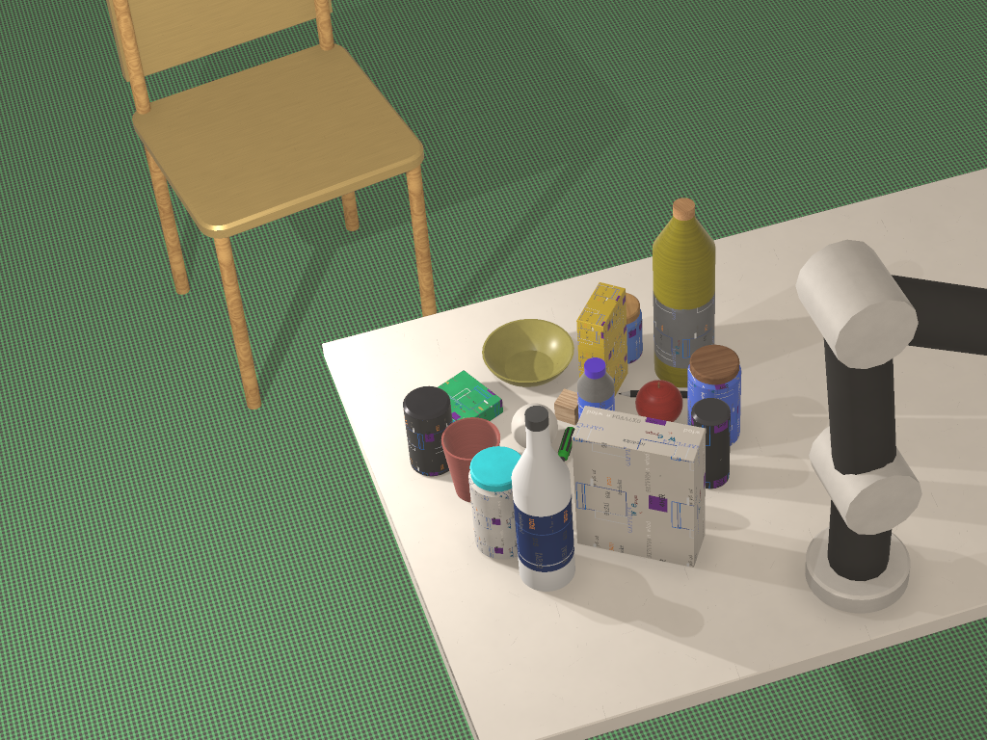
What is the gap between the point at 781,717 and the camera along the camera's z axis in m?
3.607

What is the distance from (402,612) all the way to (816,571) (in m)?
1.110

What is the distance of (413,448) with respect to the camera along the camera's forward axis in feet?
10.071

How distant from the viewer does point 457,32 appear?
503.8cm

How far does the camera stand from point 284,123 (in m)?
4.079

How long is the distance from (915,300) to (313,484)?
5.668 feet

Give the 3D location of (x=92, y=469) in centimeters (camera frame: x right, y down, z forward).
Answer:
(-75.2, 18.7, 411.0)

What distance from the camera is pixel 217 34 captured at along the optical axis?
13.478 ft

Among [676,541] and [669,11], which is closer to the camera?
[676,541]

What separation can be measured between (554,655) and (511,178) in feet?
6.403

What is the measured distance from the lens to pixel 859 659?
12.079 feet

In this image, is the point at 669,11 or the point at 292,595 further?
the point at 669,11

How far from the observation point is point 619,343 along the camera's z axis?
123.75 inches

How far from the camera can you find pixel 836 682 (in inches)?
143.71

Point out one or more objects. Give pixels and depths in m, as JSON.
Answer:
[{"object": "box", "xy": [604, 331], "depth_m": 3.063}, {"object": "bowl", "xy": [528, 352], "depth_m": 3.262}]

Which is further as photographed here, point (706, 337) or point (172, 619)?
point (172, 619)

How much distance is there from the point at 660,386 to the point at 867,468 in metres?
0.465

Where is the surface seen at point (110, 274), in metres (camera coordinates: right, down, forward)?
(-0.787, -0.197, 4.507)
